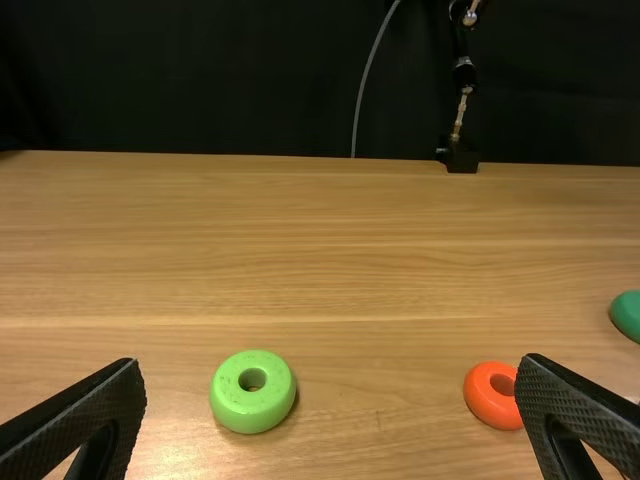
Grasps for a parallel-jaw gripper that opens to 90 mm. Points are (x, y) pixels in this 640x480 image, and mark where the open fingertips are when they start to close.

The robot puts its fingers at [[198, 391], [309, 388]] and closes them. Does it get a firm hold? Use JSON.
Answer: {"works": true}

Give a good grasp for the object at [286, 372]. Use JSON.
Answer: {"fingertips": [[193, 403], [310, 389]]}

